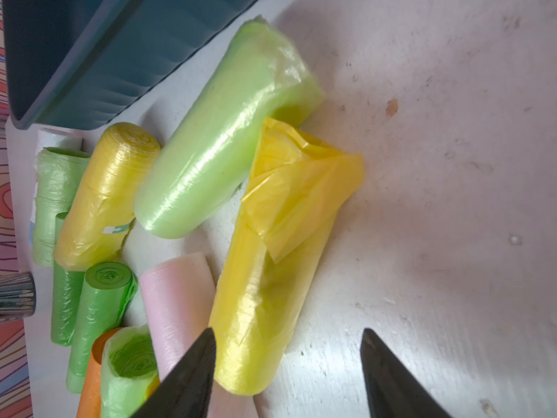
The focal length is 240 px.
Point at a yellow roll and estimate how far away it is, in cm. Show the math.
Pixel: (96, 227)
Edges: (78, 271), (137, 126)
Size in pixels = √((137 − 78)² + (271 − 126)²) = 157 px
Real size ≈ 15.8 cm
Depth = focal length × real size / size in pixels = 240 × 15.8 / 157 = 24.2 cm
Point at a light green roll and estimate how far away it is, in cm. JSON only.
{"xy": [262, 83], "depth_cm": 12.0}
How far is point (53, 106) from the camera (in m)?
0.208
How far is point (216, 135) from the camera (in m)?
0.138
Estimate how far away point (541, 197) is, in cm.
9.5
